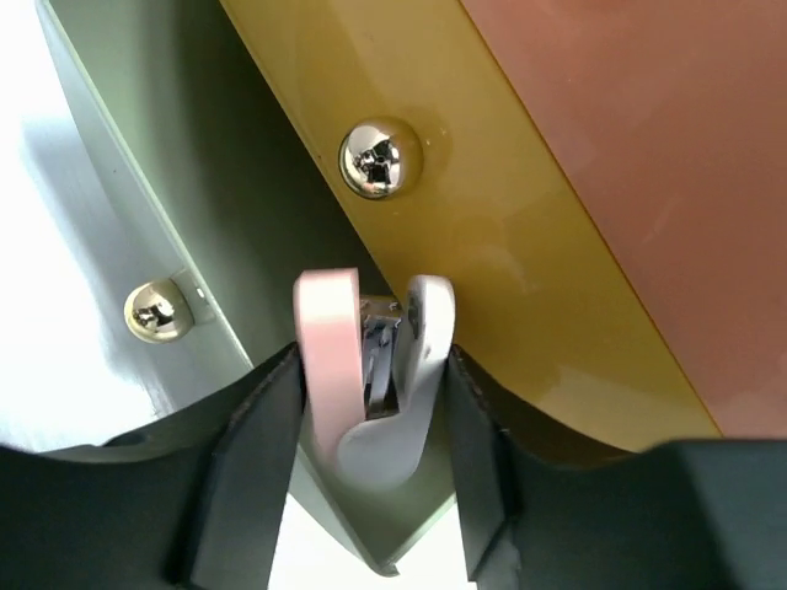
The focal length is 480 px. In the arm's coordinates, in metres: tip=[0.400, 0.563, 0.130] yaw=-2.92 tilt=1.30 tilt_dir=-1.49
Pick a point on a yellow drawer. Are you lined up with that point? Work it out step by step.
Yellow drawer: at (553, 320)
Going straight down, the gripper lands at: (373, 355)
Offset right in the picture ~ 0.027 m
Offset up in the picture ~ 0.001 m
Picture right, in the arm's axes = (cos(yaw), sin(yaw)) = (cos(-2.92), sin(-2.92)) = (-0.976, -0.220)
Picture up, in the arm's axes = (-sin(yaw), cos(yaw)) = (0.220, -0.976)
Move = offset right * picture right + offset up * picture up = 0.027 * (-0.976, -0.220) + 0.001 * (0.220, -0.976) = (-0.026, -0.007) m
Goal = tip + move = (0.400, 0.563) + (-0.026, -0.007) = (0.374, 0.556) m
Distance to move = sqrt((-0.026)**2 + (-0.007)**2) = 0.027 m
Lined up (within 0.02 m)? 0.027 >= 0.02, so no
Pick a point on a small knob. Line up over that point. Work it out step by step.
Small knob: at (381, 154)
Going straight down, the gripper lands at: (373, 355)
Offset right in the picture ~ -0.017 m
Offset up in the picture ~ 0.043 m
Picture right, in the arm's axes = (cos(yaw), sin(yaw)) = (cos(-2.92), sin(-2.92)) = (-0.976, -0.220)
Picture up, in the arm's axes = (-sin(yaw), cos(yaw)) = (0.220, -0.976)
Move = offset right * picture right + offset up * picture up = -0.017 * (-0.976, -0.220) + 0.043 * (0.220, -0.976) = (0.026, -0.038) m
Goal = tip + move = (0.400, 0.563) + (0.026, -0.038) = (0.426, 0.525) m
Distance to move = sqrt(0.026**2 + (-0.038)**2) = 0.046 m
Lined up before the move (within 0.02 m)? 0.046 >= 0.02, so no
